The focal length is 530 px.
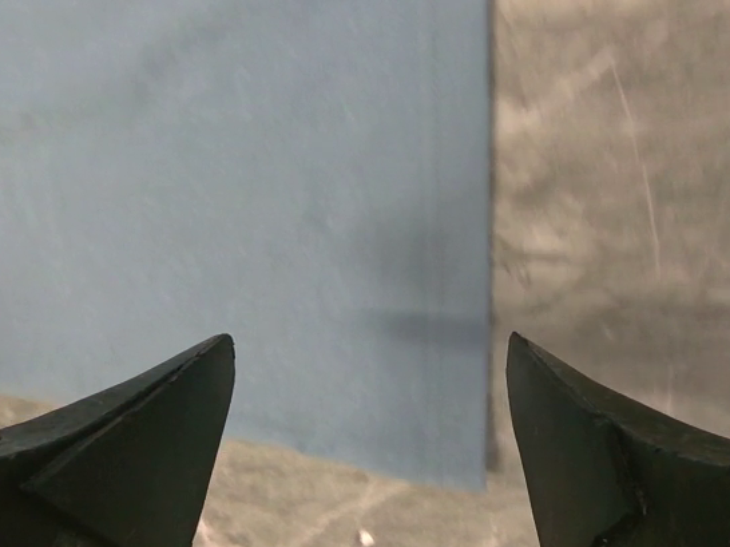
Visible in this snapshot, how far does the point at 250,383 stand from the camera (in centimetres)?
22.8

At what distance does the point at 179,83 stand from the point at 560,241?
0.502ft

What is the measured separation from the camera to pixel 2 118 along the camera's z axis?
23.9cm

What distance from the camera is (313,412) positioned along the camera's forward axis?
0.724 feet

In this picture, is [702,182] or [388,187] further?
[388,187]

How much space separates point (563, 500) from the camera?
0.096 metres

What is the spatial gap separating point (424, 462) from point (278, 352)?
0.074 m

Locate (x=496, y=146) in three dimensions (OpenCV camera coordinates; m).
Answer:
(0.043, -0.041, 0.171)

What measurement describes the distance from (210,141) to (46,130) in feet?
0.274

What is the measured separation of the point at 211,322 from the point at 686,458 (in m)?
0.196

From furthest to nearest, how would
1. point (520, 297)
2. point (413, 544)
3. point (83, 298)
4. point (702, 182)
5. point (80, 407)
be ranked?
point (83, 298) → point (413, 544) → point (520, 297) → point (702, 182) → point (80, 407)

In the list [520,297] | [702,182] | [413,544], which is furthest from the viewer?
[413,544]

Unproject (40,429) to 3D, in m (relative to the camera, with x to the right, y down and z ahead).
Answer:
(-0.051, 0.024, 0.083)

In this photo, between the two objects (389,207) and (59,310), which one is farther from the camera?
(59,310)

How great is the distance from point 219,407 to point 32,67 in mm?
183

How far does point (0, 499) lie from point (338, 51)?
0.527ft

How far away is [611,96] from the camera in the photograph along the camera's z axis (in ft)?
0.511

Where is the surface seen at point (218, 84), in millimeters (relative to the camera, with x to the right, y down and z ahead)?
(-55, -70, 199)

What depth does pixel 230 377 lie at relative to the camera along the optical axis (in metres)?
0.146

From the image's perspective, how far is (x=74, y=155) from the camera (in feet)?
0.757

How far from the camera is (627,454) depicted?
71mm

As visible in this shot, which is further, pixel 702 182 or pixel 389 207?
pixel 389 207

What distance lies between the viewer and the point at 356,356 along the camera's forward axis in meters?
0.207
